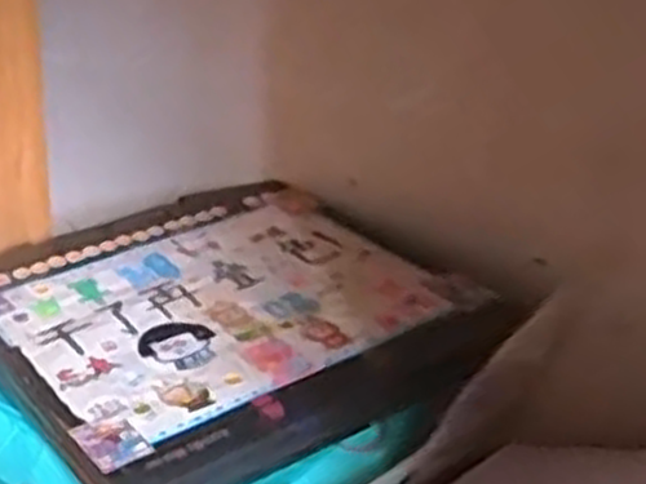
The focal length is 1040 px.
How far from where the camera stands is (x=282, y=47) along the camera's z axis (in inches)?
31.81

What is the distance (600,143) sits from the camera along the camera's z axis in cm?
74.4

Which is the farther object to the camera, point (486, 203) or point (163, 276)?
point (486, 203)

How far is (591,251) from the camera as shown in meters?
0.753

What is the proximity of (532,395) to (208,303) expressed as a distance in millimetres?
254

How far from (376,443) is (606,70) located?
0.314 metres

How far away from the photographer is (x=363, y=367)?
0.587 meters

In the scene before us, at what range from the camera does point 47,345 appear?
0.589m

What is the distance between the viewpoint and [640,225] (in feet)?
2.412

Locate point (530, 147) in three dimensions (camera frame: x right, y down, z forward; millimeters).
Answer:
(139, -66, 768)

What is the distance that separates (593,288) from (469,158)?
0.407 feet

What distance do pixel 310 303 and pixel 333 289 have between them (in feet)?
0.070

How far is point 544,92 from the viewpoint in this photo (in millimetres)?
759

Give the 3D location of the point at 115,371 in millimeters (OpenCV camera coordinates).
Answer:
(-116, 72, 570)

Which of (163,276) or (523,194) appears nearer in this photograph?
(163,276)

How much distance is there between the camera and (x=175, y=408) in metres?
0.540

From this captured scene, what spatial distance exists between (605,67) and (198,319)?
0.323 m

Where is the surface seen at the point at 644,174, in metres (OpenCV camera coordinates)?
(0.203, -0.043, 0.731)

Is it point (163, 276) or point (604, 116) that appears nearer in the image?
point (163, 276)

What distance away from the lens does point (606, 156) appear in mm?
742

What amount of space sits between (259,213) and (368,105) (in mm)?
127
